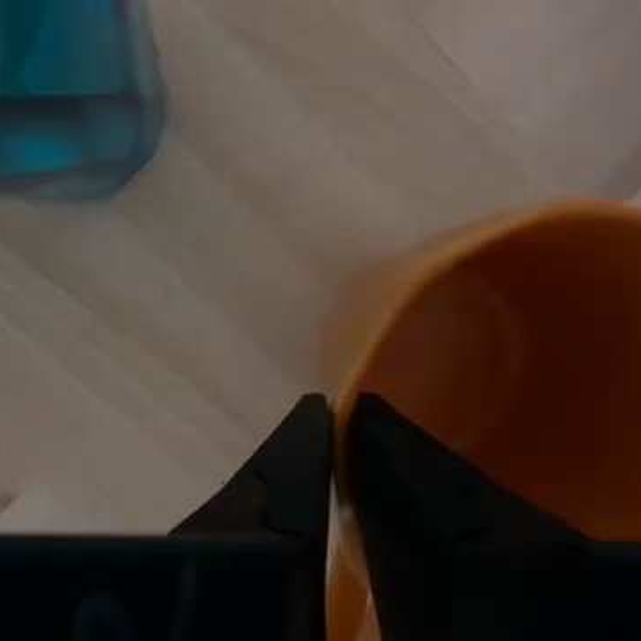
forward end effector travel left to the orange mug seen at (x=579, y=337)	5.6 centimetres
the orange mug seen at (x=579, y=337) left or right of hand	Right
